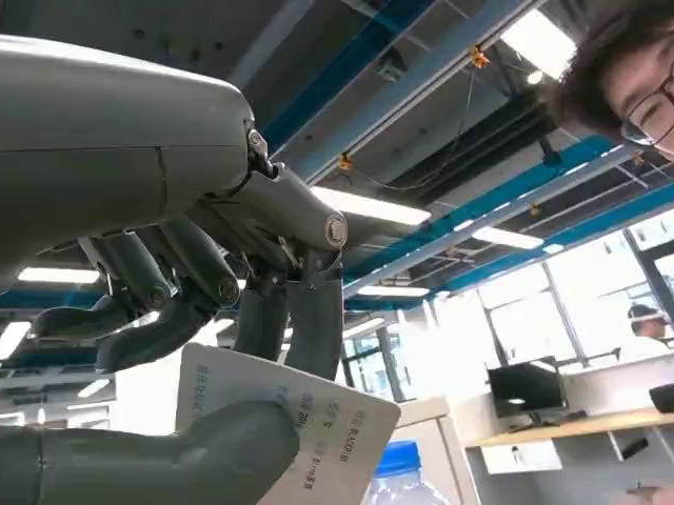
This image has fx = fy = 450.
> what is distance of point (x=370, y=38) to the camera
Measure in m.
2.11
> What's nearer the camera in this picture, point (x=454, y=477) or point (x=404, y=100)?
point (x=454, y=477)
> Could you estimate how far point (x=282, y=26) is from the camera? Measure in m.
2.23
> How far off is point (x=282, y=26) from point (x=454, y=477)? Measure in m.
2.31
